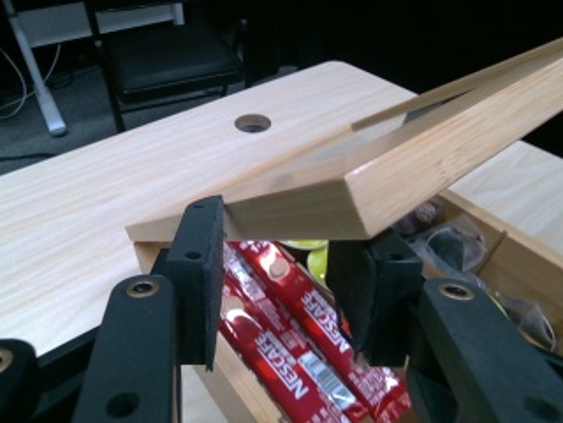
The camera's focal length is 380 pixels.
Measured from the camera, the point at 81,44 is 204.1 centimetres away.
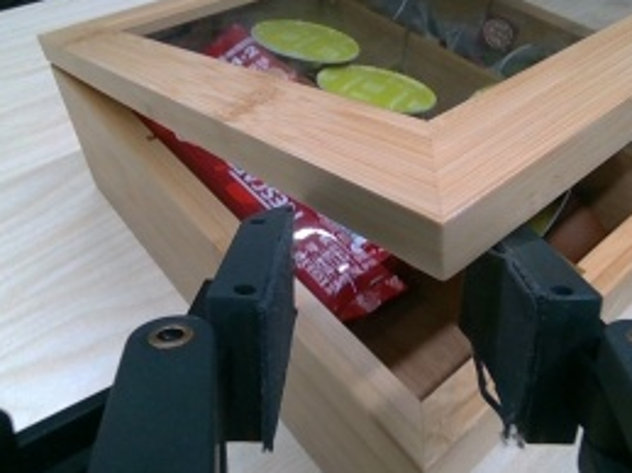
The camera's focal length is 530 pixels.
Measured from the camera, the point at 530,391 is 7.2 centimetres away.
